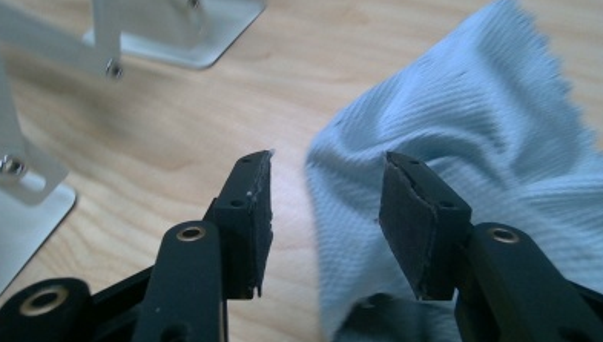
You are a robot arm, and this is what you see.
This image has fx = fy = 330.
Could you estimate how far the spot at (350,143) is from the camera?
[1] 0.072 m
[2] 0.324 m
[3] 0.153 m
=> 3
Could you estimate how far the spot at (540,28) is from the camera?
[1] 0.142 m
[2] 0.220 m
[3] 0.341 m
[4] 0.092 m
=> 2
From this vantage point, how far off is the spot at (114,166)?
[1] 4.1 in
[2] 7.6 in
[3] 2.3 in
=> 2
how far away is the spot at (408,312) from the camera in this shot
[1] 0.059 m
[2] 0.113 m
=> 2
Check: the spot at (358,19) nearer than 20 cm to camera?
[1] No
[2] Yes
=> 1
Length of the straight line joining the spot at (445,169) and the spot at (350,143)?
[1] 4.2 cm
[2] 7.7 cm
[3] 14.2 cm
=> 1
